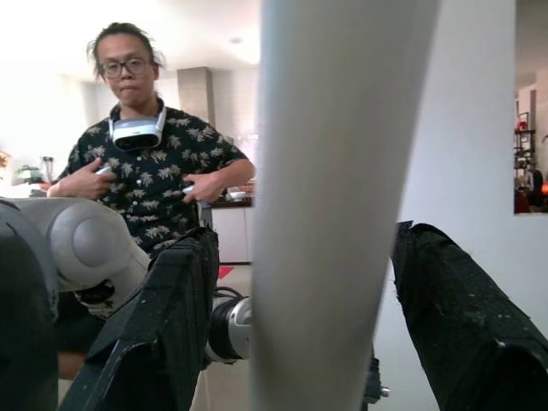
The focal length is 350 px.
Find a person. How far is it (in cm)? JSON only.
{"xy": [145, 162], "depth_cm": 99.8}
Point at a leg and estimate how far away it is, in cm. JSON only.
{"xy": [339, 205], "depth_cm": 7.1}
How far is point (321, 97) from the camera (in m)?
0.064
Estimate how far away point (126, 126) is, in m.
0.988
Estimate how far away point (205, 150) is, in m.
1.019
